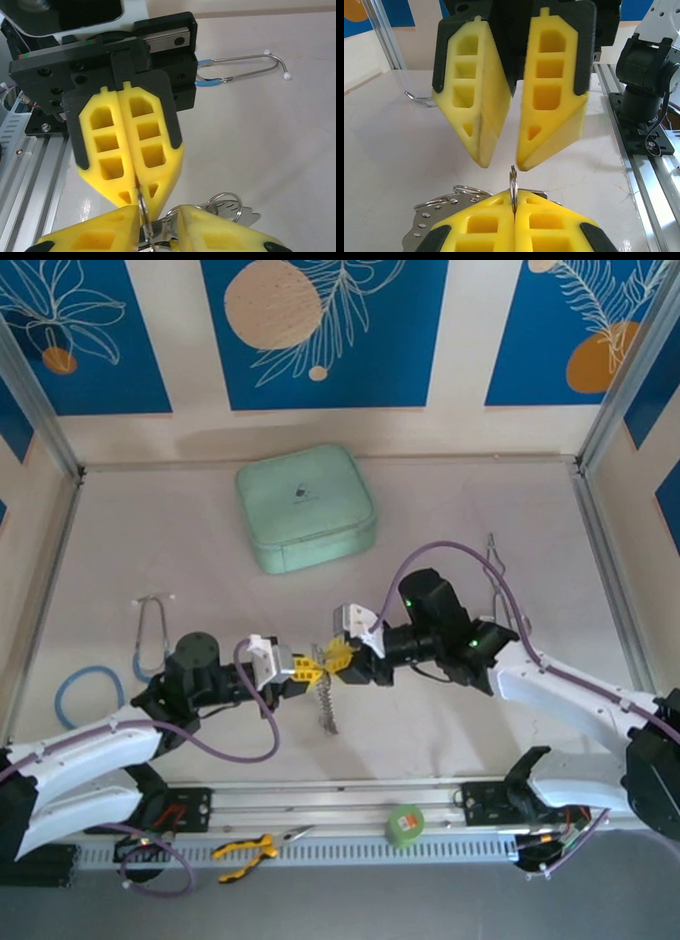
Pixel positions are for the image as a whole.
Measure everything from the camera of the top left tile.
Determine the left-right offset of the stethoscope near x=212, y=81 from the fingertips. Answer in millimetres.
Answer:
Roughly 93 mm to the right for the stethoscope near x=212, y=81.
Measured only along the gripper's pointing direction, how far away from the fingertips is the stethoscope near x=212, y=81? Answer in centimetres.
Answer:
Something like 33.8 cm.
